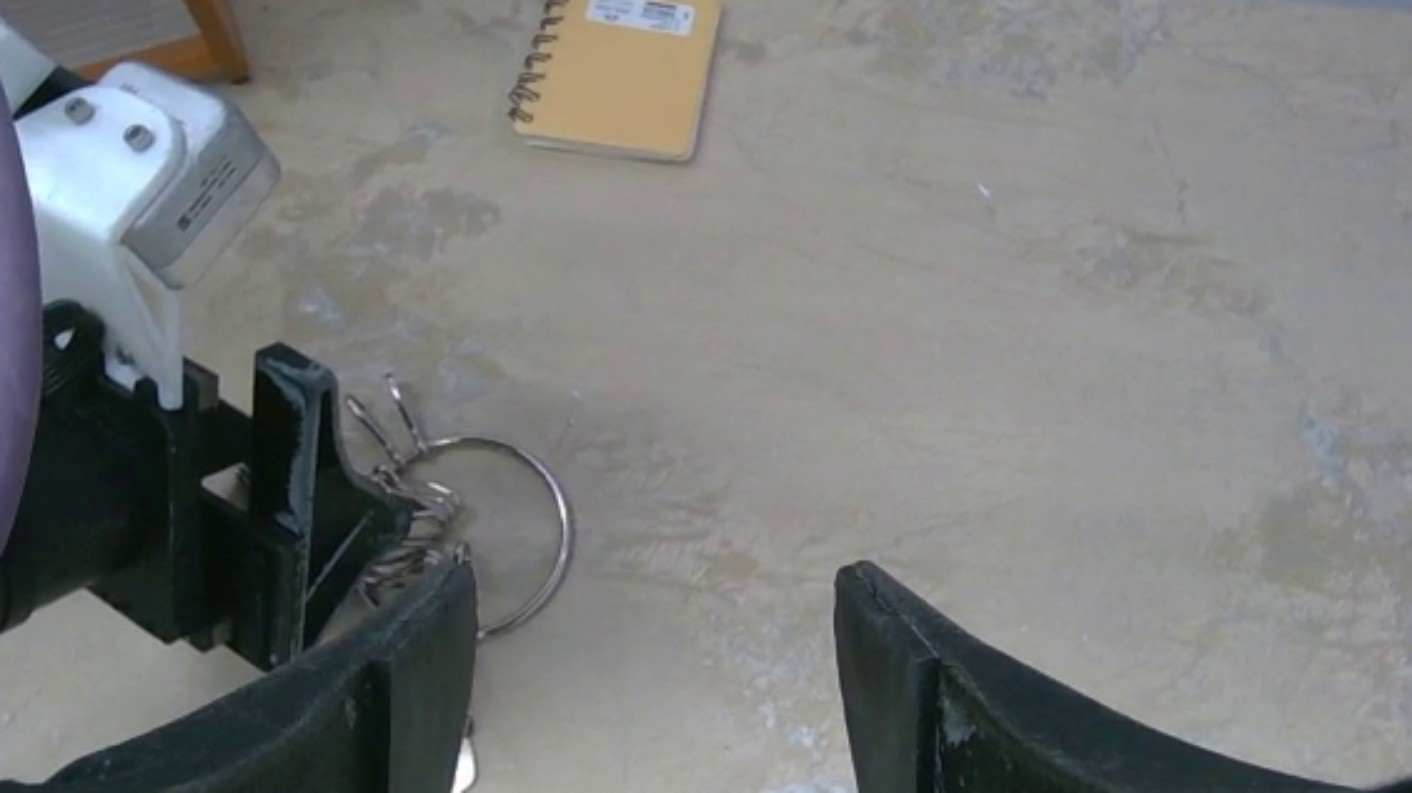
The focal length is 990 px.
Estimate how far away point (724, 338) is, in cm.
41.0
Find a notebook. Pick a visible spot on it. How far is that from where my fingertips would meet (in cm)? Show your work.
Where the fingertips would meet: at (654, 583), depth ~ 15.0 cm
Notebook: at (622, 51), depth ~ 46.2 cm
Forward = object depth - fingertip depth = 46.2 - 15.0 = 31.2 cm
Right of the fingertips ~ -1.8 cm
Down from the fingertips ~ -21.7 cm
Distance = sqrt(forward**2 + right**2 + down**2) = sqrt(31.2**2 + (-1.8)**2 + (-21.7)**2) = 38.0 cm
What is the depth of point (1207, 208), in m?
0.44
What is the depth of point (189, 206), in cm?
21.6
